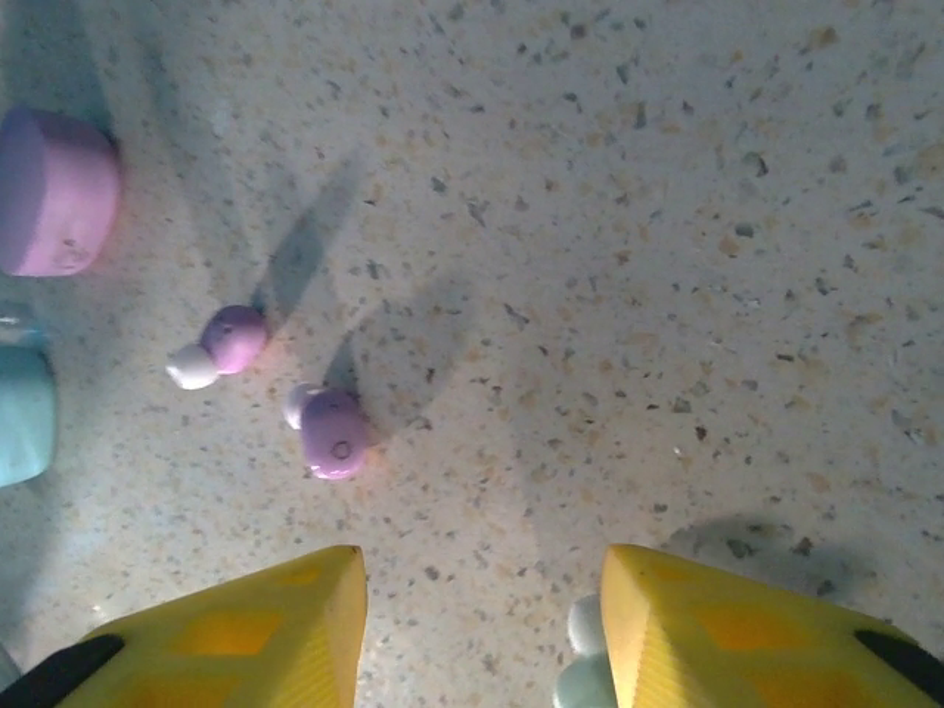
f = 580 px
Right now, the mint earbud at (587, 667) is 4.3 centimeters from the gripper tips.
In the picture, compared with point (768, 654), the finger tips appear higher.
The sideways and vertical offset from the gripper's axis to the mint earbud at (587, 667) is 2.2 centimeters to the right and 3.6 centimeters down.
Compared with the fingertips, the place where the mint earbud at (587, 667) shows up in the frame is lower.
